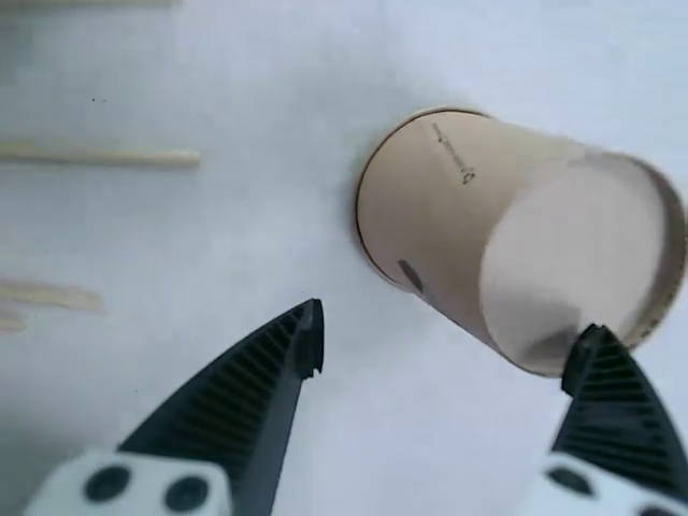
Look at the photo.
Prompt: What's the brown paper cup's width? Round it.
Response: about 6 cm

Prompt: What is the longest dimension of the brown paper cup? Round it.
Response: about 10 cm

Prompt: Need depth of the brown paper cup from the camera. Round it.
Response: about 11 cm

